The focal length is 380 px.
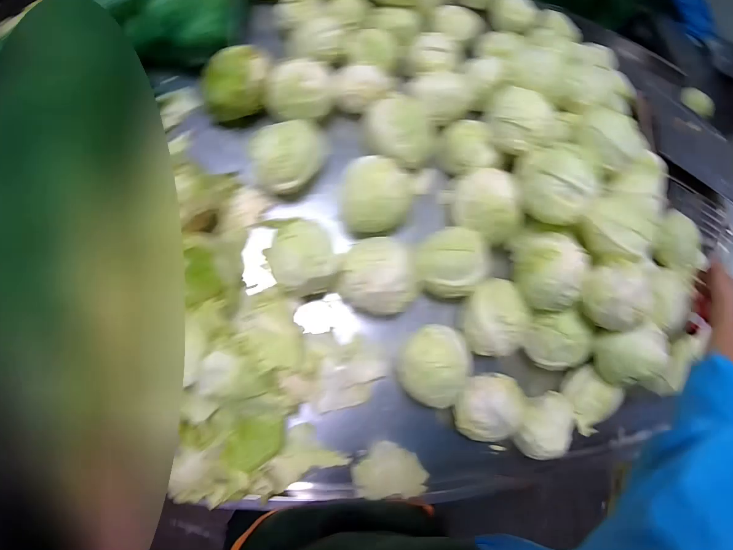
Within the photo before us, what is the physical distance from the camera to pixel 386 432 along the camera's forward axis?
514mm

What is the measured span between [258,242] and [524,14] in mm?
754

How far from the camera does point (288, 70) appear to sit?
50.3 centimetres

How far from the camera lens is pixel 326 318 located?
0.549 metres

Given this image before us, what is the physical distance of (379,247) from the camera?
0.481m

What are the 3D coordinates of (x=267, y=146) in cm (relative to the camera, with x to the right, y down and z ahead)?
(-13.8, -17.8, 49.2)

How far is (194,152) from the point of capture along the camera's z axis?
544 mm

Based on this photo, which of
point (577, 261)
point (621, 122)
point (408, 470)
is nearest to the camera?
point (577, 261)

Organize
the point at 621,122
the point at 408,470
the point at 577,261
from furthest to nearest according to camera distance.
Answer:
the point at 621,122
the point at 408,470
the point at 577,261

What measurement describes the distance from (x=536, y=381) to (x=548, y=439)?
0.469 feet

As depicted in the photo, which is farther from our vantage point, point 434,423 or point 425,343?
point 434,423

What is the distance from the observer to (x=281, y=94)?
520 millimetres

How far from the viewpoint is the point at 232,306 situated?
475 mm

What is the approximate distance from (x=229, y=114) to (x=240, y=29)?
224 millimetres

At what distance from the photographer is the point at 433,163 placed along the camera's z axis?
1.888ft

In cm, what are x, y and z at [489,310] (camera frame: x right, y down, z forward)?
(16.3, 4.8, 48.5)

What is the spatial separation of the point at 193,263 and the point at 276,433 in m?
0.250

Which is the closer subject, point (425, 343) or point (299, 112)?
point (425, 343)

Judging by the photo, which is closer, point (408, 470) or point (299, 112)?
point (408, 470)

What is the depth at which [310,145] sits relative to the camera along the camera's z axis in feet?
1.734

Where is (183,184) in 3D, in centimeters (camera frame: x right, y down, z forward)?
(-24.1, -11.8, 44.8)

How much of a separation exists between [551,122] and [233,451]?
0.653 m

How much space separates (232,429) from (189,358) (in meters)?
0.120
